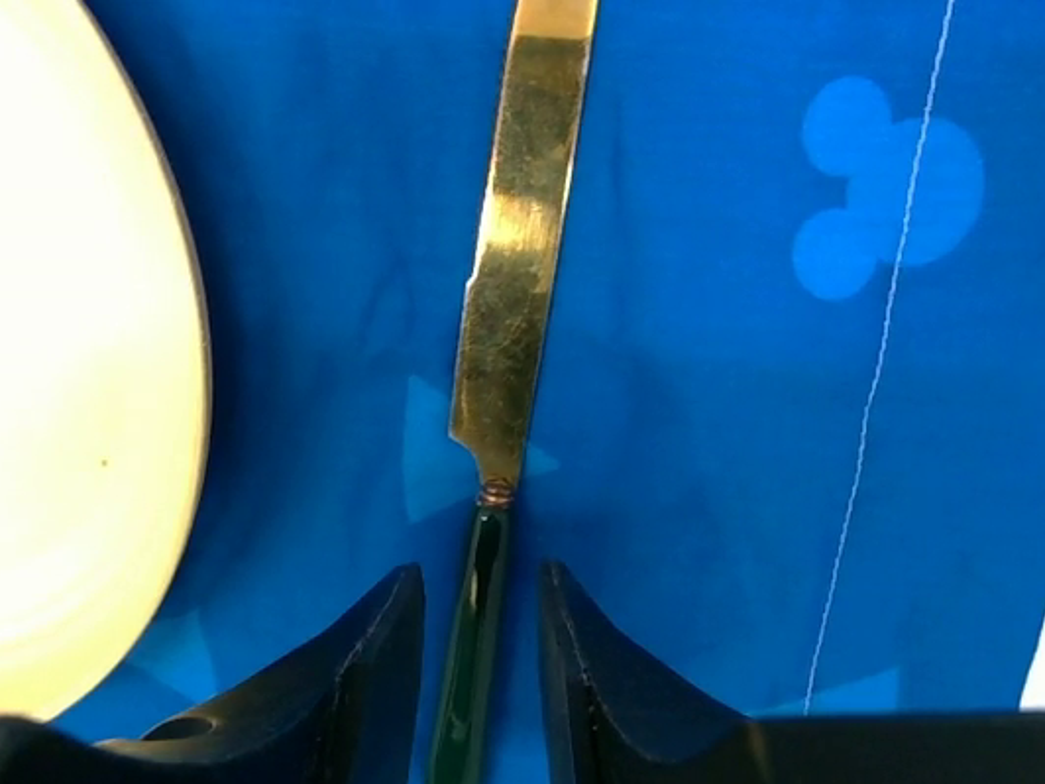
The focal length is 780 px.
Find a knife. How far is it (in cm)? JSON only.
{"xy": [549, 50], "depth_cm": 13.4}
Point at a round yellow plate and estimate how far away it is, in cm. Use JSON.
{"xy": [42, 364], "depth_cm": 16.7}
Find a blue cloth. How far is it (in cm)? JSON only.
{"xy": [753, 126], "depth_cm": 13.4}
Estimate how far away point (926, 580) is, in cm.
15.7
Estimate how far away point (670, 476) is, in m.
0.157
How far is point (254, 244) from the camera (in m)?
0.153
